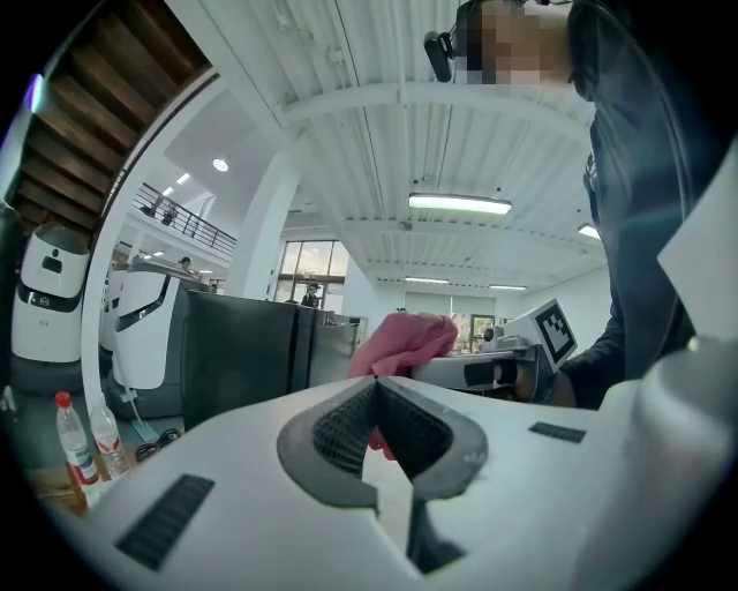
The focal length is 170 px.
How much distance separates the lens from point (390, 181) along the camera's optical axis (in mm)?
1973

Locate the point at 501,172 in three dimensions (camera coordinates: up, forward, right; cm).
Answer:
(133.9, 148.2, 143.5)

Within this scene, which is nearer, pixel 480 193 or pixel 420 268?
pixel 480 193

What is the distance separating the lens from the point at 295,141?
1.272 metres

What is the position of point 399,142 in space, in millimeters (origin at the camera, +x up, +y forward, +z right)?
(1476, 1417, 256)

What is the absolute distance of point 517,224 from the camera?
7.446 feet

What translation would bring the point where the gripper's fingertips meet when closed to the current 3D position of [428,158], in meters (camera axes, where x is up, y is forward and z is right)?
(1.464, 1.444, 0.573)

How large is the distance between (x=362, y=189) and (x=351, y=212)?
58.6cm

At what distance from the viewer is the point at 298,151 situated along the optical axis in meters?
1.307

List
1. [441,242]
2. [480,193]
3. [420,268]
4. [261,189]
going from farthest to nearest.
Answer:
[420,268]
[441,242]
[480,193]
[261,189]

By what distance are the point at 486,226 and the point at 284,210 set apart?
291.2 cm

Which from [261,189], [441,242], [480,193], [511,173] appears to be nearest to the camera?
[261,189]

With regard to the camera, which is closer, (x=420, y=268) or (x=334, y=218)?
(x=334, y=218)

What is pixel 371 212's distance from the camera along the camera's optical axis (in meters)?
2.657

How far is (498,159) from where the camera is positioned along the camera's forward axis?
1342mm

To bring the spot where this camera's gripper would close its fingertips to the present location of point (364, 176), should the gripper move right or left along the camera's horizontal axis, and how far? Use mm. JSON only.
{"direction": "left", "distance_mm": 116}

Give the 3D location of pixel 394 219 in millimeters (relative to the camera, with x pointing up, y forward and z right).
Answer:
(1174, 2746, 349)

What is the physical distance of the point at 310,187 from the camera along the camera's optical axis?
72.03 inches

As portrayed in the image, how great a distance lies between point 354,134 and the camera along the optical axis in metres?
1.362

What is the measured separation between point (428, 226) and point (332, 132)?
1.911 metres

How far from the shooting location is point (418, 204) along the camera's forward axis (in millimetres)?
1846

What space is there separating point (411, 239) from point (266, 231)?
2.745m

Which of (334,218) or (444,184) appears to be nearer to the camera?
(444,184)

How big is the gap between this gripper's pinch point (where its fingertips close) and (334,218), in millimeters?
2660

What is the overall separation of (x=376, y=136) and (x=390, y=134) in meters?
0.137

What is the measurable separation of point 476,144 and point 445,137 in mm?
326
